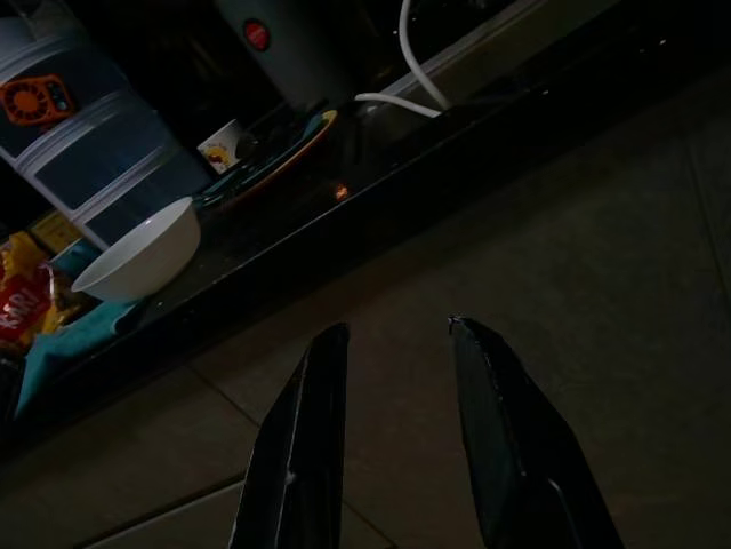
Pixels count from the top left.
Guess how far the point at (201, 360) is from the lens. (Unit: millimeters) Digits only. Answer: 483
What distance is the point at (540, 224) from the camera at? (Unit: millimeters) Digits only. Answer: 402
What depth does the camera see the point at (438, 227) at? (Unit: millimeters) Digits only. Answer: 402
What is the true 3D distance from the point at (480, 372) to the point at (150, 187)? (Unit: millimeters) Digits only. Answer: 813
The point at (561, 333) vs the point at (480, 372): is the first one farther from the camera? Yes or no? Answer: Yes.
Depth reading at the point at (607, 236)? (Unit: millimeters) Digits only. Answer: 407
